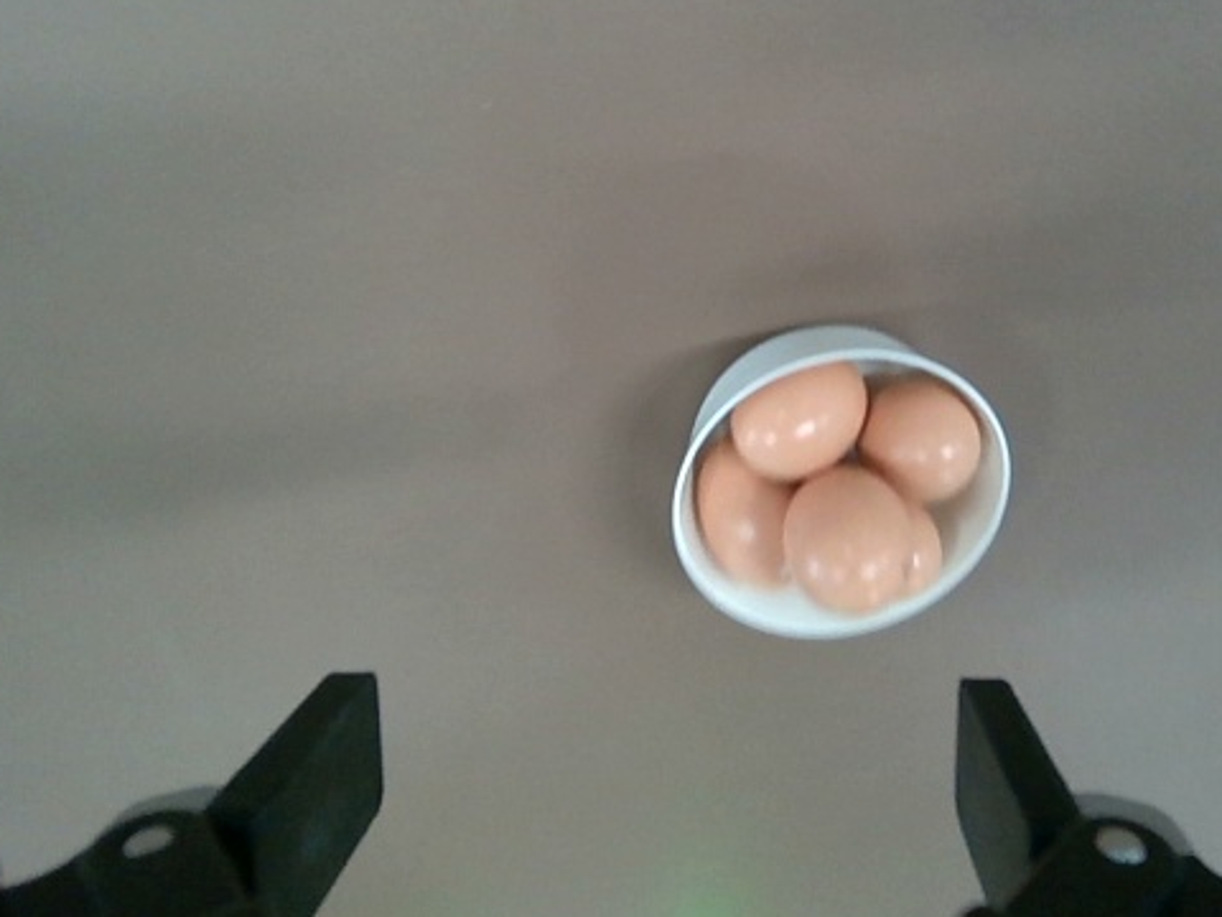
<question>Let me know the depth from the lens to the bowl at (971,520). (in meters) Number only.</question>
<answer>0.352</answer>
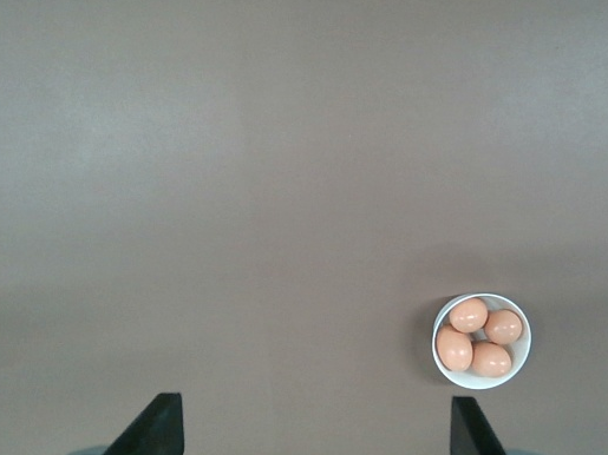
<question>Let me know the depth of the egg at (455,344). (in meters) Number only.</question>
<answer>0.532</answer>
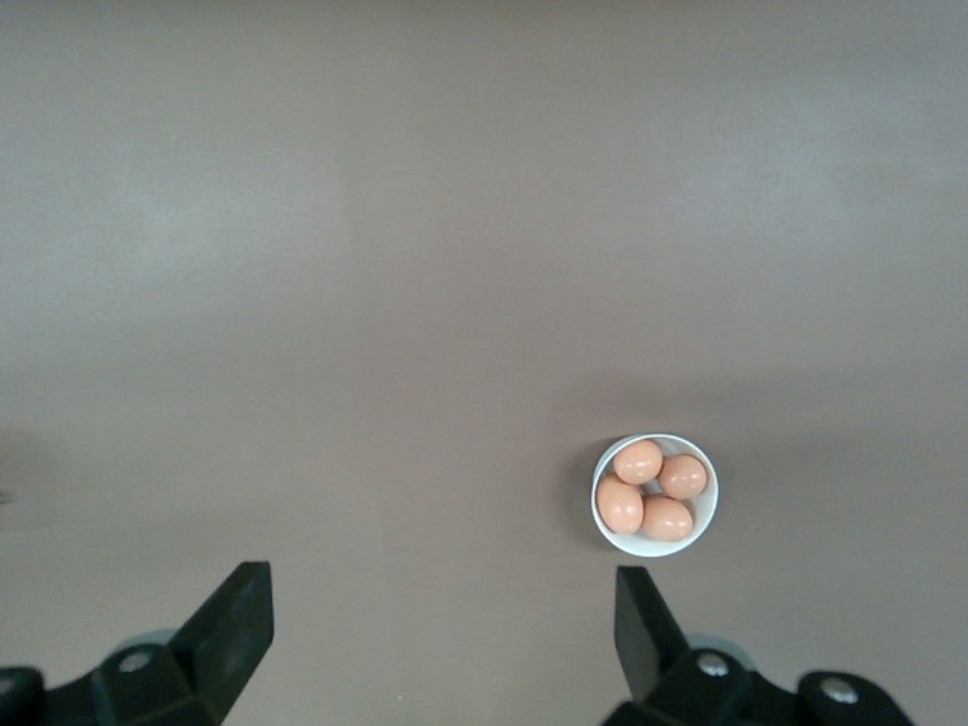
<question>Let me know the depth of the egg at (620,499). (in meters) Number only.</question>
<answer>0.532</answer>
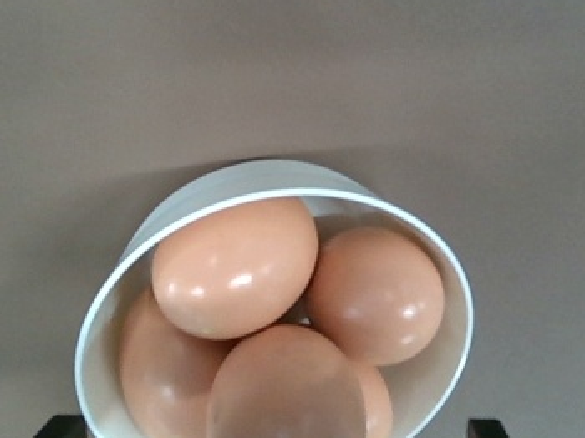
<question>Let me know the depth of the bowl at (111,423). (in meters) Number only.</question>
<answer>0.192</answer>
